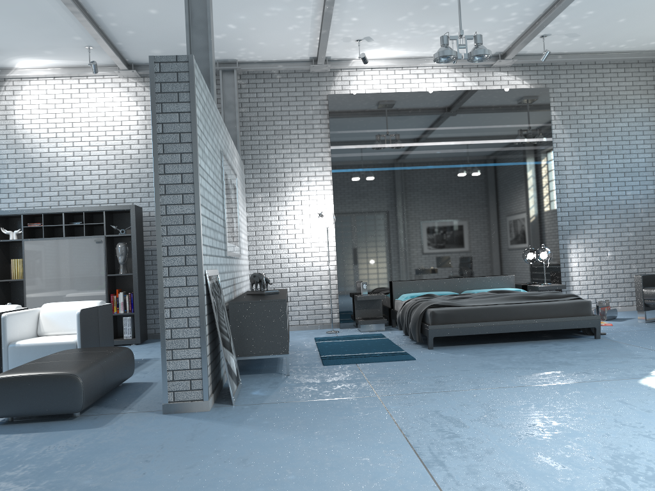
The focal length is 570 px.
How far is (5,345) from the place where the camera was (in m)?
5.41

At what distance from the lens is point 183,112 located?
3991 millimetres

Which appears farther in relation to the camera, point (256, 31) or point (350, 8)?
point (256, 31)

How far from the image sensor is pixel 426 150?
8.54m

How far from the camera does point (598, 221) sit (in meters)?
8.83

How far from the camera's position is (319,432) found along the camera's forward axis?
3.30 metres

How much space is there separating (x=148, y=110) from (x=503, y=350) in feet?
19.7

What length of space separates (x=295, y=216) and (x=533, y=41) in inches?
168

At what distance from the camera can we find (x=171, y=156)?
3974mm

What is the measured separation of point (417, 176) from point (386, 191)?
518 mm

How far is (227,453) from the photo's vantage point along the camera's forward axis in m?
3.00

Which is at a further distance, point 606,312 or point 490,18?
point 606,312

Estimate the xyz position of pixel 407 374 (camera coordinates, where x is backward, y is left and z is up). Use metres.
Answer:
(-4.81, -0.67, -1.10)

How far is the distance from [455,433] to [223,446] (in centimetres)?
128

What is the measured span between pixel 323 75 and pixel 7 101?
15.3 ft

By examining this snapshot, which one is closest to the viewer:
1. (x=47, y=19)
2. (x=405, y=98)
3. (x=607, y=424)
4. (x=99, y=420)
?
(x=607, y=424)

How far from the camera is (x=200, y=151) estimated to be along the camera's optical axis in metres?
4.15

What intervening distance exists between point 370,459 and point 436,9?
579 cm

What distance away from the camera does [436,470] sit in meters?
2.61

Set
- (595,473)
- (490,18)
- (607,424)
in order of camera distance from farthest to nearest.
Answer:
(490,18) > (607,424) > (595,473)

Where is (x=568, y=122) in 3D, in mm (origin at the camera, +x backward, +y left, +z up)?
(-8853, -3769, 1922)

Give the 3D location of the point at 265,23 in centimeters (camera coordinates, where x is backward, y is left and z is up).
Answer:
(-705, 78, 276)

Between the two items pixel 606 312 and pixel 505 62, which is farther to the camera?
pixel 505 62
